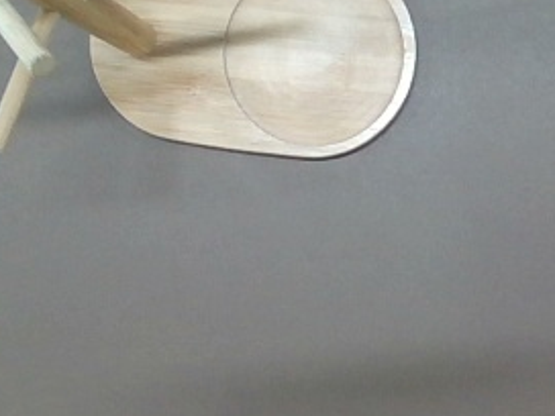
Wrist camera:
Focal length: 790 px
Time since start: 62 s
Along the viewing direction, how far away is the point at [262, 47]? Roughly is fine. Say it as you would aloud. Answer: Twenty-one inches
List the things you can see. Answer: Wooden board with a circular recess, wooden rods, grey surface
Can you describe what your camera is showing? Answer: A light wooden board with rounded ends and a circular recess lies on a plain grey surface, with some wooden rods at the upper left.
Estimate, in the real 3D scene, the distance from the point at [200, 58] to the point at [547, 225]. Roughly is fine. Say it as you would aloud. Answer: Ten inches
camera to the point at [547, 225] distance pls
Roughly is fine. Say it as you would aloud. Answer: Twenty inches
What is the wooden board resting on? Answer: The wooden board is resting on a grey surface.
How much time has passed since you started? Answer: 62 seconds have passed since the start.
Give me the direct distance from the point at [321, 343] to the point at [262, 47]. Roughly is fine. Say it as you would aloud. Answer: Eight inches
